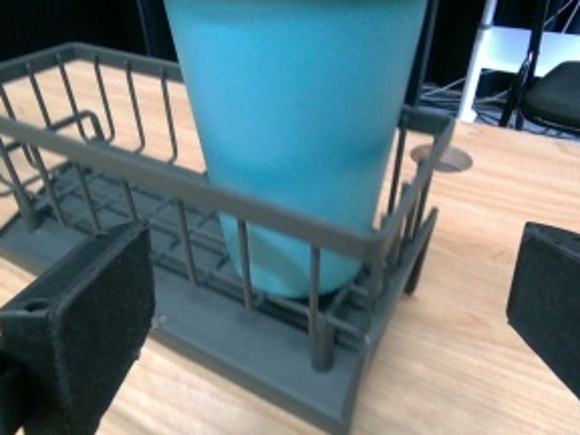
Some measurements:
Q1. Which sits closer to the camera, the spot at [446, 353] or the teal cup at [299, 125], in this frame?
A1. From the camera's viewpoint, the closer of the spot at [446, 353] and the teal cup at [299, 125] is the teal cup at [299, 125].

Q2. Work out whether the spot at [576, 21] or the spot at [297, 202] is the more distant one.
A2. Given the spot at [576, 21] and the spot at [297, 202], the farther one from the lens is the spot at [576, 21].

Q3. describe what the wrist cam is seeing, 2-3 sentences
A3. A teal cup is sitting in a dark grey wire rack on a light wood-grain table. Black gripper fingers show at the left and right edges. The background is dark, with part of a black chair and some cables at the upper right.

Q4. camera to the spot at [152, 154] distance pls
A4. The camera depth at the spot at [152, 154] is 36.8 centimetres.

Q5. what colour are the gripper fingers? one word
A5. Black

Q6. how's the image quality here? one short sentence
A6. It's a bit soft and grainy, but the main objects are clear.

